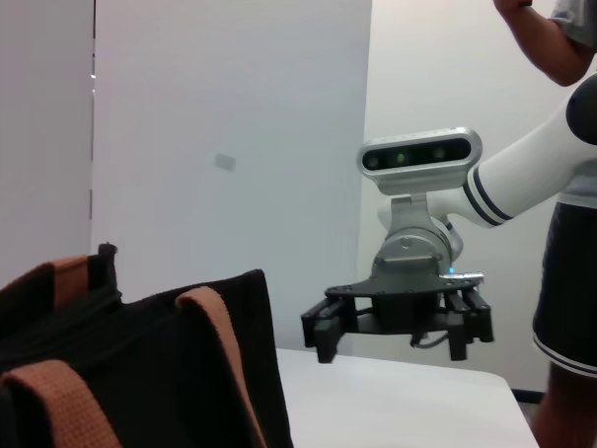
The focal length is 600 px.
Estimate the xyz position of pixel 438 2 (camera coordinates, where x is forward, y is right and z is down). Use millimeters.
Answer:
(2033, 468, -742)

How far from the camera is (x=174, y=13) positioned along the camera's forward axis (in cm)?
100.3

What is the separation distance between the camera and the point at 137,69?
1.019 meters

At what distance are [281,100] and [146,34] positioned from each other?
0.819 feet

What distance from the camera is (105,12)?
3.287 feet

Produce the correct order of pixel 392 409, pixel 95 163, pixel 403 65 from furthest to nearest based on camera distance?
pixel 403 65, pixel 95 163, pixel 392 409

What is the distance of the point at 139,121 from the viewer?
103.5 cm

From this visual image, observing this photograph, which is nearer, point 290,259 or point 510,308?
point 290,259

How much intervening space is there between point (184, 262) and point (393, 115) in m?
1.233

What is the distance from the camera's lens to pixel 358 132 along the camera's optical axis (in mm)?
1011

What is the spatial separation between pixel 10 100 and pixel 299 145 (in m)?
0.451

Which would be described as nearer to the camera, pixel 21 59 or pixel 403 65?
pixel 21 59

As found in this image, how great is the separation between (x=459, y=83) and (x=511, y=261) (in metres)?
0.713

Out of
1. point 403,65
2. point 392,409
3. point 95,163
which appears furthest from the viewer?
point 403,65

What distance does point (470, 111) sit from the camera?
2.087 m

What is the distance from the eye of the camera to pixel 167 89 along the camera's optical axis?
1.026 m

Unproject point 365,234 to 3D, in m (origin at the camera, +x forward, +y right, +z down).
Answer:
(2.154, 0.240, 0.037)

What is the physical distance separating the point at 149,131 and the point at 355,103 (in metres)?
0.357

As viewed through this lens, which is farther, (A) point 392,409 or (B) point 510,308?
(B) point 510,308

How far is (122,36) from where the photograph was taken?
1009 millimetres

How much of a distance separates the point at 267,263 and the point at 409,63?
1253 millimetres

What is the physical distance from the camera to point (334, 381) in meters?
0.851

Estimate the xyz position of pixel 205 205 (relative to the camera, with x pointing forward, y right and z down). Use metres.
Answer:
(1.061, -0.164, -0.032)
